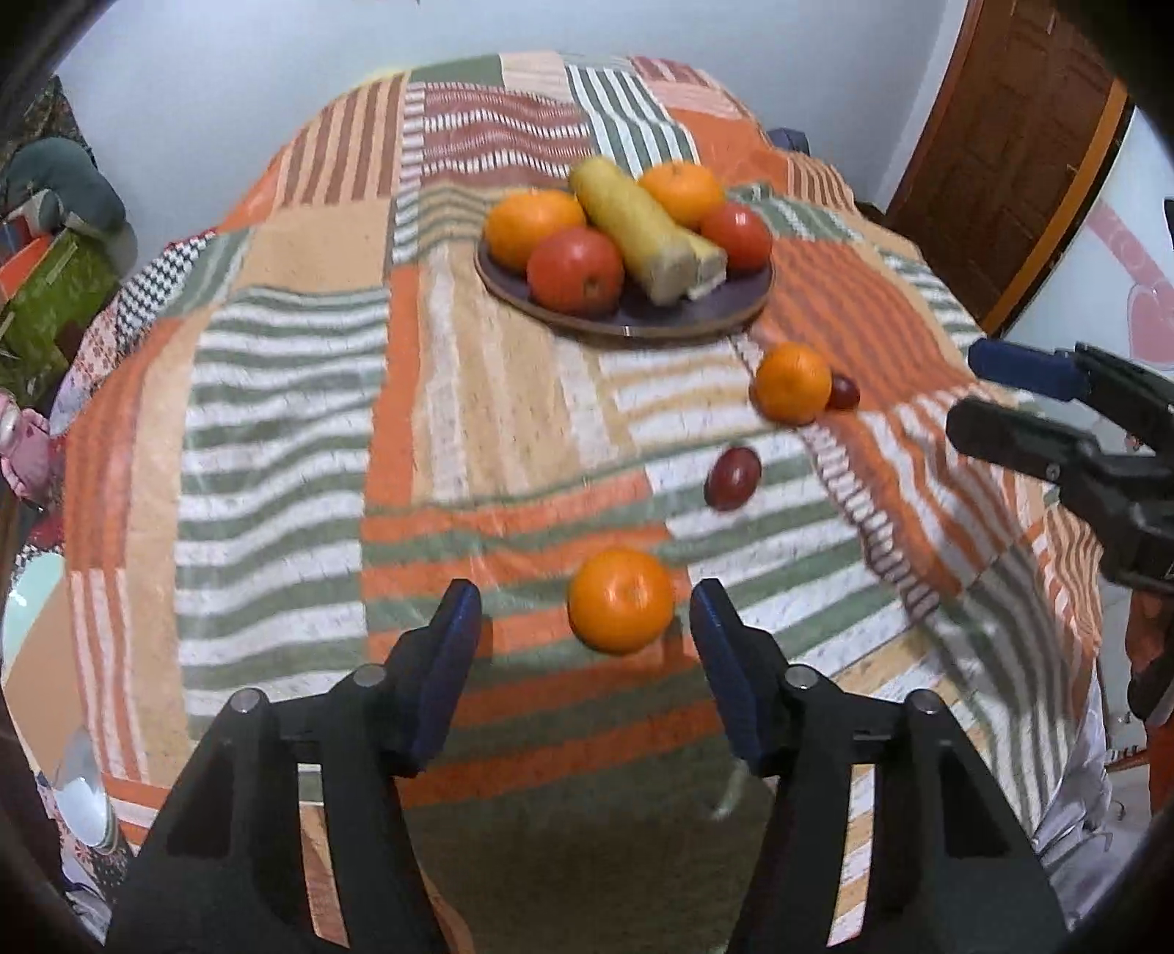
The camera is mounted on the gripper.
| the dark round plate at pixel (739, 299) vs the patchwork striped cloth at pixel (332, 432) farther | dark round plate |
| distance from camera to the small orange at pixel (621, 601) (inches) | 5 |
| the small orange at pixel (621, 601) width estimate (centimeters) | 3 |
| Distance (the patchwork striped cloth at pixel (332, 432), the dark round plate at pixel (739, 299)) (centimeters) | 23 |
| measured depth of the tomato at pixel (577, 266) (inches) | 8 |
